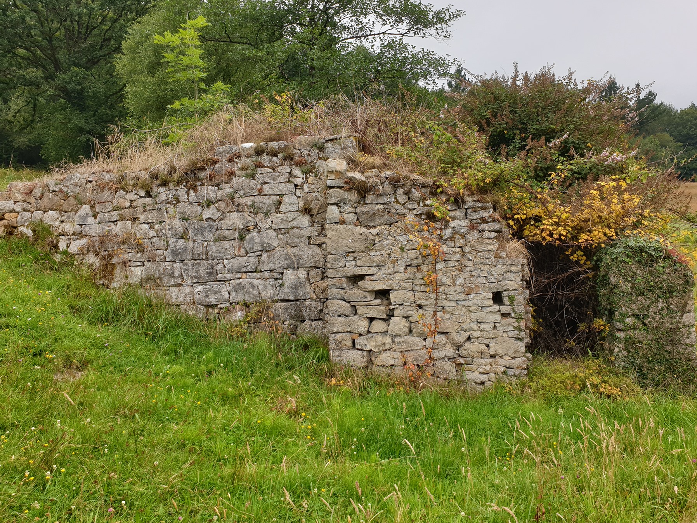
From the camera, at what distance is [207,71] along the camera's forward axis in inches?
657

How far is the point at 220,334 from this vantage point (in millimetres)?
6372

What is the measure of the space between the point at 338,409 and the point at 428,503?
1589mm

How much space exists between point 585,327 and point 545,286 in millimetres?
778

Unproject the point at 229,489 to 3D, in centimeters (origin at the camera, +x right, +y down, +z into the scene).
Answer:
(-96, 185, 349)

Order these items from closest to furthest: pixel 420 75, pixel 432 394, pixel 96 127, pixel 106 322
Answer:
pixel 432 394 → pixel 106 322 → pixel 420 75 → pixel 96 127

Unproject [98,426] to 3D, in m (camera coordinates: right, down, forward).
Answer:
(-2.30, 1.52, 3.91)

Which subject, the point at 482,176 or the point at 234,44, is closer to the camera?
the point at 482,176

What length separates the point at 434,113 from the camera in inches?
348

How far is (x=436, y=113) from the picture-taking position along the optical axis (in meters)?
9.29

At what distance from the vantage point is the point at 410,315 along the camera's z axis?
5.71 m

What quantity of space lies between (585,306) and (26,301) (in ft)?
26.7

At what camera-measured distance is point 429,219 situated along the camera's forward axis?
18.9ft

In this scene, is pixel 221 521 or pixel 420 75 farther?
pixel 420 75

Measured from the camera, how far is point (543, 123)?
7.48 m

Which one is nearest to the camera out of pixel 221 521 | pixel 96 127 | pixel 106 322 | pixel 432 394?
pixel 221 521

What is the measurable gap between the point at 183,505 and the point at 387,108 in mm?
6899

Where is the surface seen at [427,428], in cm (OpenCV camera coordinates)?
(80, 170, 444)

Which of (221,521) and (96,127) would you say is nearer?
(221,521)

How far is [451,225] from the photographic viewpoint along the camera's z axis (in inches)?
223

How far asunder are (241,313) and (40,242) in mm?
4366

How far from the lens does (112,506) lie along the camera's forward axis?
320 centimetres

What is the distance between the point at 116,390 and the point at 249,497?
7.05 feet
